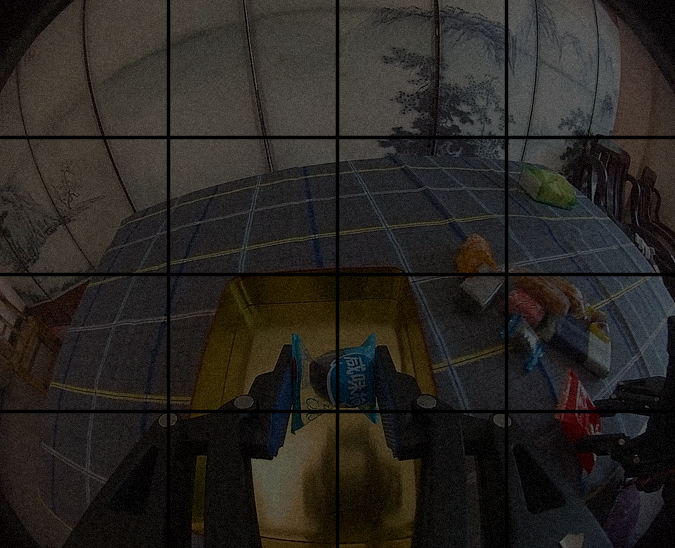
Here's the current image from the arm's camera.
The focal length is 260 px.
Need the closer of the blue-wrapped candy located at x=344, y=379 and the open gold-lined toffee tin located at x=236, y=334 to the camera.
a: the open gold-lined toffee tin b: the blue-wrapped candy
b

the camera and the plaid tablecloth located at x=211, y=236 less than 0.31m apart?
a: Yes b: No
b

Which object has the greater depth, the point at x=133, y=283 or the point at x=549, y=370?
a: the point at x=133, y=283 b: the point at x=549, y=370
a

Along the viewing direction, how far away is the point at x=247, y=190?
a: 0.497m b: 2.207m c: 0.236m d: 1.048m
a

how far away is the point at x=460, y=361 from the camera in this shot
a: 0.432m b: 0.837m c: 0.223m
c

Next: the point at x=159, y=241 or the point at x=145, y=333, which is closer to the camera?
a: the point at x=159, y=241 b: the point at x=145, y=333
b

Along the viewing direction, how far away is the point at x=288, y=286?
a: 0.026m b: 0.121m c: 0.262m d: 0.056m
c

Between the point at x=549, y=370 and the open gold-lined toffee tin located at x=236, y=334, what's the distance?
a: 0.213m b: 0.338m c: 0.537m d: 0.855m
b

